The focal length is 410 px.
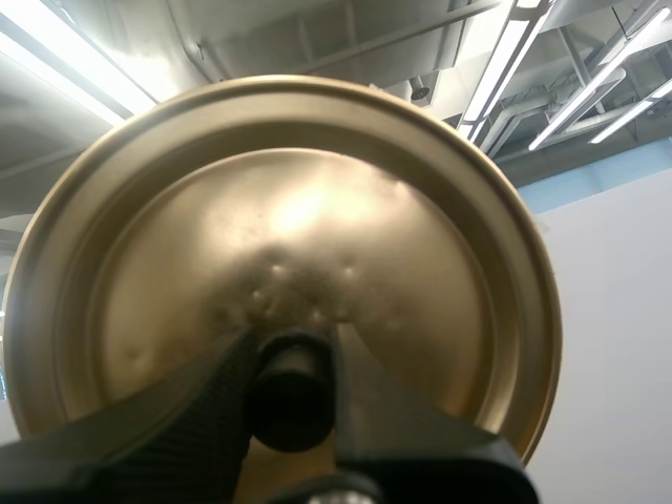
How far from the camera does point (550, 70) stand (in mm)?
3050

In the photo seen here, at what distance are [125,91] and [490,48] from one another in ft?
6.379

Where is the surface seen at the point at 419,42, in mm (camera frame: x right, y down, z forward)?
(398, -1092, 2126)

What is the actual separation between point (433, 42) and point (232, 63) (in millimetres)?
1048

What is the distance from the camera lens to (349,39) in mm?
2007

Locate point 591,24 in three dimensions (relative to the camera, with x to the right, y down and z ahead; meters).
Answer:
(1.721, -1.569, 2.801)

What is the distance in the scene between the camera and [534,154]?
4.078 meters

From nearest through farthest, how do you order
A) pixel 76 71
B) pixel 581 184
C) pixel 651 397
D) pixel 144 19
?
pixel 651 397 < pixel 76 71 < pixel 144 19 < pixel 581 184

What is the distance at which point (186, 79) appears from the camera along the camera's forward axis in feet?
6.609

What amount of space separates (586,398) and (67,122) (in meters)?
2.516

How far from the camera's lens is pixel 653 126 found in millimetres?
3906

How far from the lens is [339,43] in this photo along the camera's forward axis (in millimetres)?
2016

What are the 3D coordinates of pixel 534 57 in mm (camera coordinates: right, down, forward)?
(1376, -1392, 2907)

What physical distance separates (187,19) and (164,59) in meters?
0.253

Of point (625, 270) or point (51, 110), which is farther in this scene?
point (51, 110)

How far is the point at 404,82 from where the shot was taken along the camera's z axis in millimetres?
2555

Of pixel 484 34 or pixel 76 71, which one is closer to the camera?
pixel 76 71

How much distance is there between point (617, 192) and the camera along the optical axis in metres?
0.444

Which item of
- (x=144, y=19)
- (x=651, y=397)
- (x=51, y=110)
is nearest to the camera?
(x=651, y=397)

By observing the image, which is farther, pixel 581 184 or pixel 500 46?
pixel 581 184

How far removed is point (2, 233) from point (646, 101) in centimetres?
505.6

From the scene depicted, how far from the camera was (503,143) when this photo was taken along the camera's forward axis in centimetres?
395.3

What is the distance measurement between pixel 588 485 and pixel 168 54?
2103 mm
